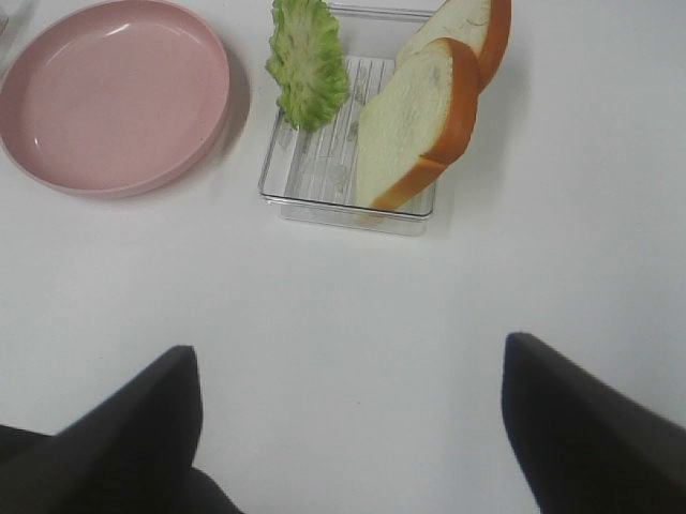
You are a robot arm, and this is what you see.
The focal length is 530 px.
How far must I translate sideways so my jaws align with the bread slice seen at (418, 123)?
For the bread slice seen at (418, 123): 0.055 meters to the right.
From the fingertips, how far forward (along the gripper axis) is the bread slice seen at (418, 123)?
0.254 meters more.
